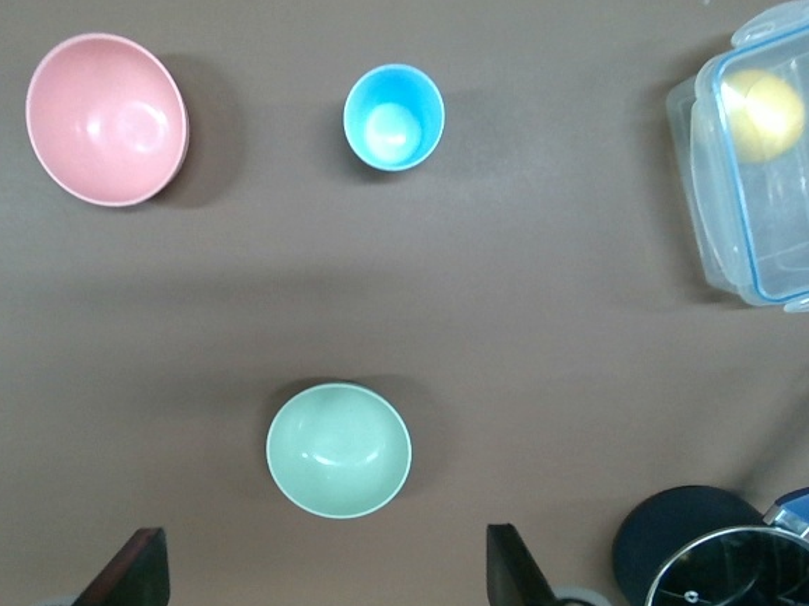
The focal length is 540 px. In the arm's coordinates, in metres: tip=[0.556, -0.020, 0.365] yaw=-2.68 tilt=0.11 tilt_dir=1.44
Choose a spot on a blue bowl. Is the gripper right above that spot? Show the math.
Blue bowl: pixel (394, 115)
Spot straight below the gripper: (374, 316)
Offset right in the picture ≈ 0.018 m
Offset up in the picture ≈ 0.183 m
Picture right, in the arm's axes = (cos(yaw), sin(yaw)) = (cos(-2.68), sin(-2.68)) = (-0.895, -0.445)
Picture up, in the arm's axes = (-sin(yaw), cos(yaw)) = (0.445, -0.895)
Move = offset right × picture right + offset up × picture up = 0.018 × (-0.895, -0.445) + 0.183 × (0.445, -0.895) = (0.065, -0.172) m
Goal = tip + move = (0.556, -0.020) + (0.065, -0.172) = (0.621, -0.192) m
Length of the move = √(0.065² + (-0.172)²) = 0.184 m
Lined up (within 0.02 m)? 0.184 ≥ 0.02, so no
